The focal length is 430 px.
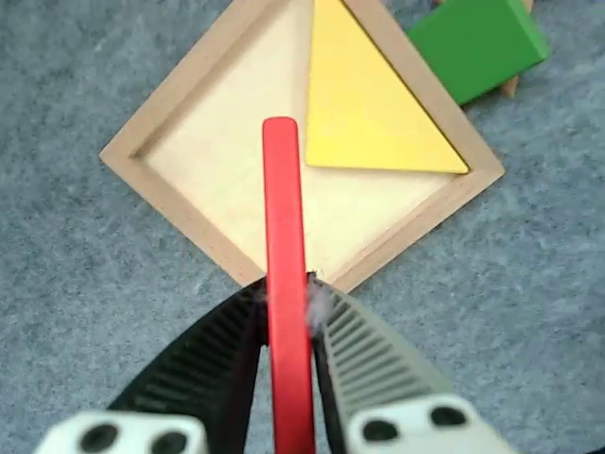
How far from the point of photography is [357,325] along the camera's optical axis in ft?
0.345

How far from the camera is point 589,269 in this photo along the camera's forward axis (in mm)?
206

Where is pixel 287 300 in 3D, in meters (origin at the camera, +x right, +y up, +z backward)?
(-0.004, -0.018, -0.109)

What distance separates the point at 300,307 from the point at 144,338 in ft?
0.500

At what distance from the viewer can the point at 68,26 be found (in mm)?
169

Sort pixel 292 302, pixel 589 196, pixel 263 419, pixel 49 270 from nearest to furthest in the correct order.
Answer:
1. pixel 292 302
2. pixel 589 196
3. pixel 49 270
4. pixel 263 419

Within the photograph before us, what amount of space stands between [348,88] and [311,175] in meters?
0.041

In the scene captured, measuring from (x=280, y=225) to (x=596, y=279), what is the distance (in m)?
0.179

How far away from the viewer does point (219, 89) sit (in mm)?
175

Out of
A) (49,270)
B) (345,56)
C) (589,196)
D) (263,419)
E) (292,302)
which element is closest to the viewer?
(292,302)

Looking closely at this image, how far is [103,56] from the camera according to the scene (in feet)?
0.570

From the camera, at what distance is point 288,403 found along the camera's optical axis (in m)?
0.104

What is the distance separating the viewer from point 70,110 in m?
0.183

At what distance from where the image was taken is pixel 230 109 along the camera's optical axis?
178 millimetres

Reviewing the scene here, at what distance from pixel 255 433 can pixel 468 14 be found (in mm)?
240

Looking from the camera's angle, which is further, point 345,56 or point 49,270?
point 49,270

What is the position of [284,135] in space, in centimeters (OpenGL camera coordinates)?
(-0.5, 2.5, -11.3)

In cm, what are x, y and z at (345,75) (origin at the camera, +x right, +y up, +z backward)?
(1.7, 5.9, -16.5)

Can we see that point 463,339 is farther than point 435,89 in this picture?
Yes

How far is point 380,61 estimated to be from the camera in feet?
0.533

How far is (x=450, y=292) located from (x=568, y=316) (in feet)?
0.204

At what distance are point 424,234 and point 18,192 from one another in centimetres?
19.0

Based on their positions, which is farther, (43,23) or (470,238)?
(470,238)
